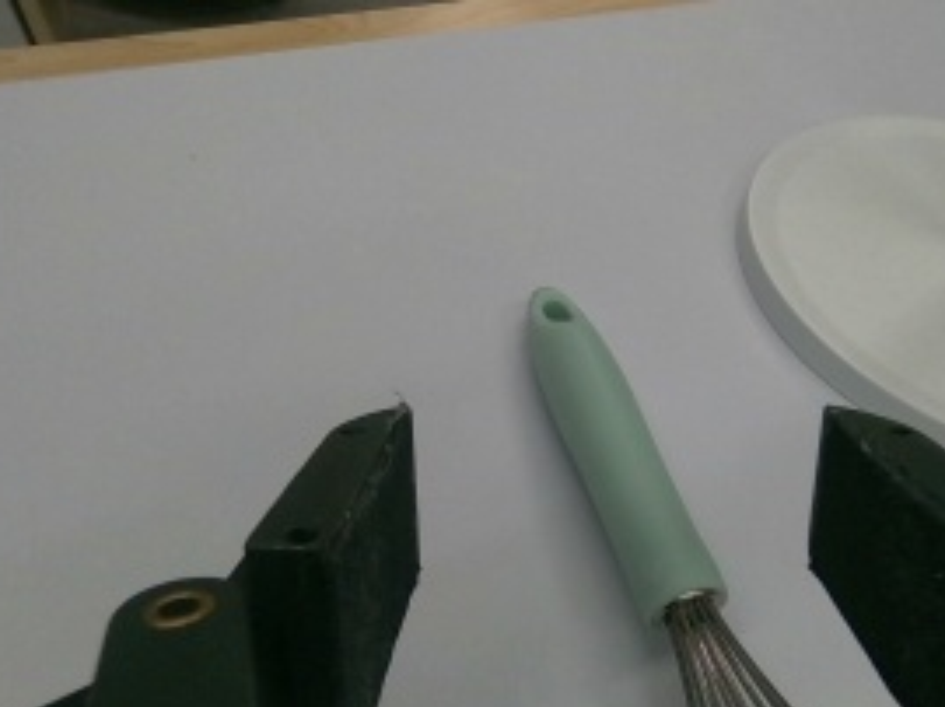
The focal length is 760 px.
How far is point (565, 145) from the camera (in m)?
0.332
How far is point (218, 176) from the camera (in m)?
0.298
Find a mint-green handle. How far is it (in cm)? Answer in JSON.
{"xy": [663, 551], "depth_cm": 18.3}
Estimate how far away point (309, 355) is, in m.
0.244
